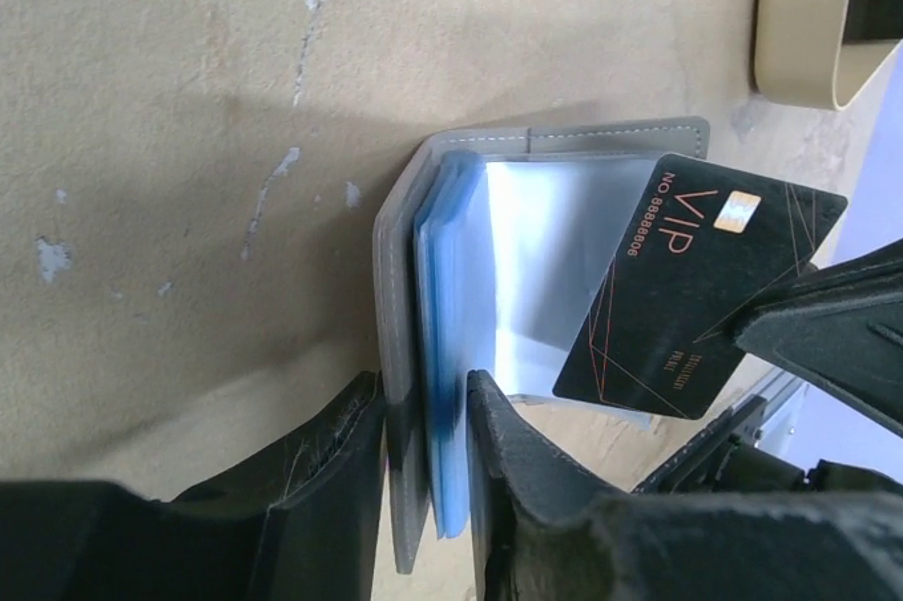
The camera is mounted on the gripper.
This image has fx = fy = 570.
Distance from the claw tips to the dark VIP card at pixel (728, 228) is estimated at 0.095 m.
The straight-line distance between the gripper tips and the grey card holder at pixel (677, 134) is 0.109 m.
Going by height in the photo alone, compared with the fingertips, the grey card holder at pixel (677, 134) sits higher.
